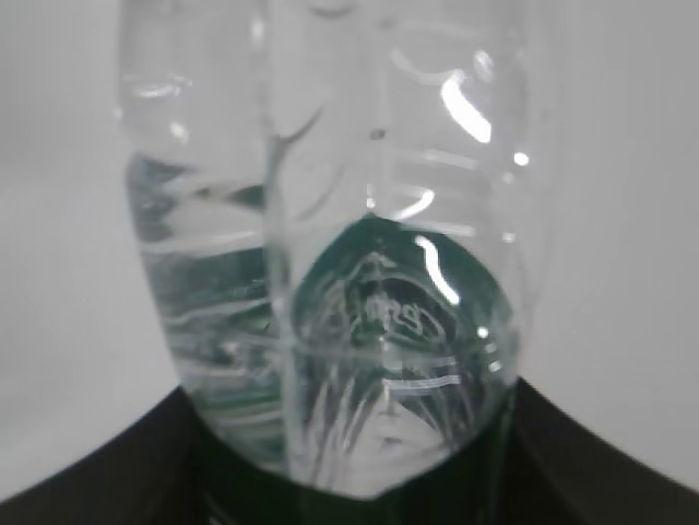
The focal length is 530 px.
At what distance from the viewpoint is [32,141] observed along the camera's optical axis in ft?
0.685

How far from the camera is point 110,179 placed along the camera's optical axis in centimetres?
25.6

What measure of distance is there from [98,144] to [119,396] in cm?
12.0

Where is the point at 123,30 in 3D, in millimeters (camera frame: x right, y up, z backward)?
(-109, 102, -259)

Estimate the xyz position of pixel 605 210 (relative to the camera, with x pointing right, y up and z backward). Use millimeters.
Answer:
(127, 16, -271)

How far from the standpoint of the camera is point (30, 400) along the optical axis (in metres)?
0.209

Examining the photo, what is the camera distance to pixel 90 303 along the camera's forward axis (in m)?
0.242

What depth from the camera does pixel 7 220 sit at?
0.198 metres

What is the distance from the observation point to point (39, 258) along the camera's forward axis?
0.213 metres

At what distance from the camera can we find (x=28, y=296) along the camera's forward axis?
208 mm

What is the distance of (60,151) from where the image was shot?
0.734ft

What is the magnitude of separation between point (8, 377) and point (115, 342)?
6.3 centimetres

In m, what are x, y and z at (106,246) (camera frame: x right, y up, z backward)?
(-0.115, -0.002, -0.253)

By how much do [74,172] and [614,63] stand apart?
262 mm

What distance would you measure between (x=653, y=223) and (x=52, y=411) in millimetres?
288

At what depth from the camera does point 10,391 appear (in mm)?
198

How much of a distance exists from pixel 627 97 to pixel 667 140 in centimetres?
2.9

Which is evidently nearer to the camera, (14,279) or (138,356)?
(14,279)

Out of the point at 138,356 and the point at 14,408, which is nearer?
the point at 14,408

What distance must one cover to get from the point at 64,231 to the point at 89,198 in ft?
0.069
